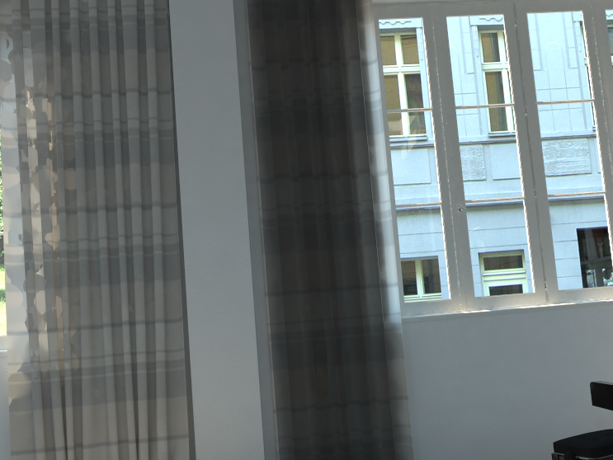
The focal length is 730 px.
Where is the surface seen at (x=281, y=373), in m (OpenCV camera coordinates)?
(-0.14, 0.83, 4.23)

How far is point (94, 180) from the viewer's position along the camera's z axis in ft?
14.1

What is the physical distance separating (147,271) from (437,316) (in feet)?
5.63

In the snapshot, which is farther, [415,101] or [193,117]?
[415,101]

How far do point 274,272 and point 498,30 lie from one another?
7.01 ft

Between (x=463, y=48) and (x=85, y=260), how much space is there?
2.66m

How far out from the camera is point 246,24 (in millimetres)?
4411

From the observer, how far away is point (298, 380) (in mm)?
4105

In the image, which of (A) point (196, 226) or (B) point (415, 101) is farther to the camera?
(B) point (415, 101)

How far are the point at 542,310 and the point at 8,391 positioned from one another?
3.07 m

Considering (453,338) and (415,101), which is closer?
(453,338)

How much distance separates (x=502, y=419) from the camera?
4265mm

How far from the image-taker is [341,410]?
13.5 feet

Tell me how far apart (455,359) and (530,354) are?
459 mm

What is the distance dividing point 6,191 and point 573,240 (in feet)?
11.2

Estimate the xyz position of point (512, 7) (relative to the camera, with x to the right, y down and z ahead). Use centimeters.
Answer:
(134, -145, 470)

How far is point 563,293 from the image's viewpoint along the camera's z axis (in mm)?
4476

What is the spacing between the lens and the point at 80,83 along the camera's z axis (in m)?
4.32

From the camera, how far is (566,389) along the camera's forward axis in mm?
4301

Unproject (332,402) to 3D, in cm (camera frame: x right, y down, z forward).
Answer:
(15, 99, 420)

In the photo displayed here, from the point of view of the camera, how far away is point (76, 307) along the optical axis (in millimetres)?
4204
